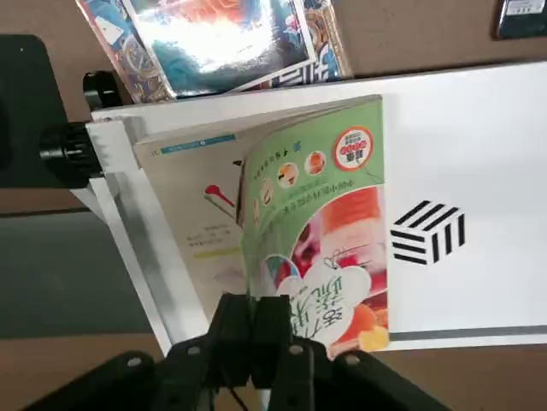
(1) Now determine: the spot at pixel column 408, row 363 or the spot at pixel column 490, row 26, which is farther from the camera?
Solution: the spot at pixel column 408, row 363
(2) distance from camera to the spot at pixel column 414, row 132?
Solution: 238 millimetres
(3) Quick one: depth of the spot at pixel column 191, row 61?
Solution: 294 millimetres
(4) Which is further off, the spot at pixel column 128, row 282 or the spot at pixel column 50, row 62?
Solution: the spot at pixel column 128, row 282
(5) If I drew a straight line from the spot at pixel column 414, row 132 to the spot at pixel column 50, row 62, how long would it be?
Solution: 351 millimetres
